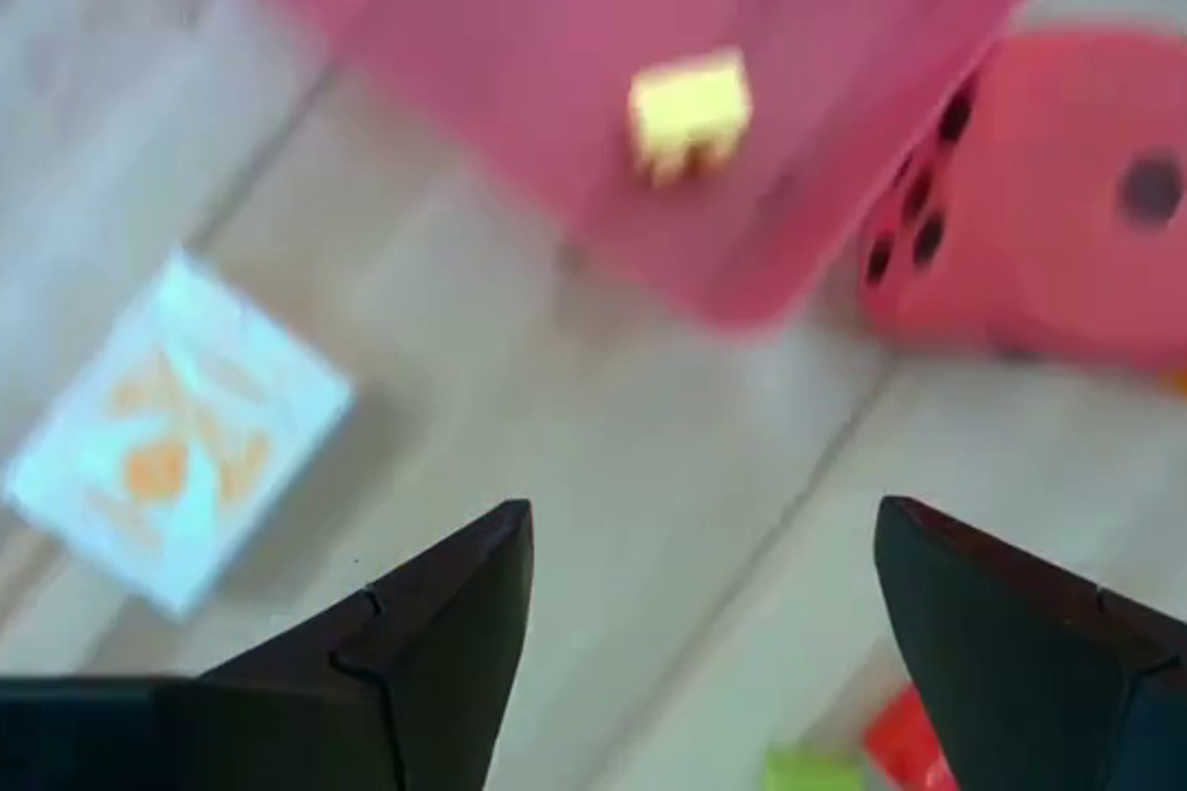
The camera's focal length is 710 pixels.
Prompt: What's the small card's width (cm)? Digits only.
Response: 6.9

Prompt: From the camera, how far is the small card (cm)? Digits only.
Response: 21.6

